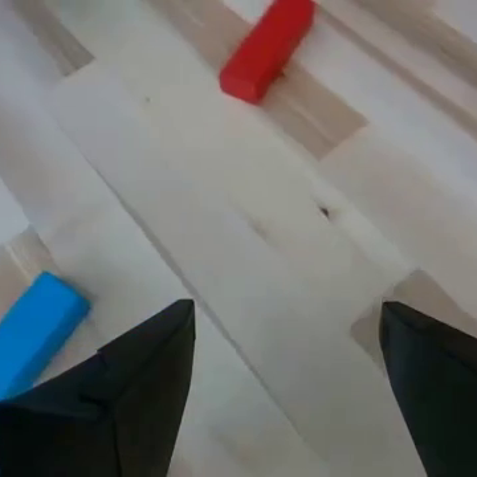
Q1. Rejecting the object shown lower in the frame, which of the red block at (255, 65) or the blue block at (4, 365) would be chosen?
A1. the red block

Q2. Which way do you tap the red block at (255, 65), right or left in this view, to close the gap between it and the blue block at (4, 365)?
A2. left

